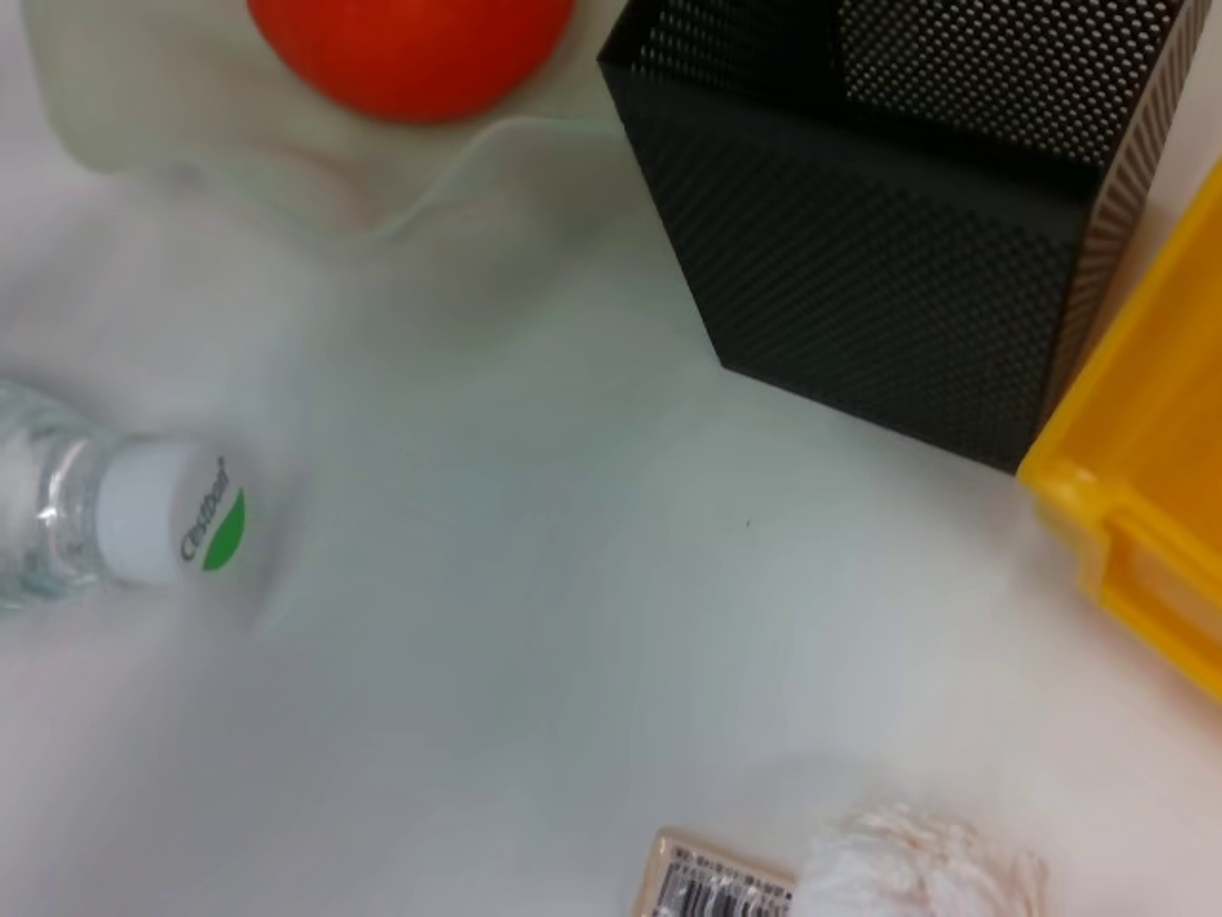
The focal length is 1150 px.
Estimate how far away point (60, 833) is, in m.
0.27
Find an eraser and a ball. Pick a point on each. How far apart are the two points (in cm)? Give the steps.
Eraser: pixel (724, 885), depth ≈ 22.6 cm
Ball: pixel (927, 862), depth ≈ 22.2 cm
Offset in the image plane ≈ 3.9 cm
Depth offset = 22.6 - 22.2 = 0.4 cm
Distance = √(offset in the image plane² + depth offset²) = √(3.9² + 0.4²) = 3.9 cm
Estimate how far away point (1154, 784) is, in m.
0.22
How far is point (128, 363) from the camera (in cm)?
30.5
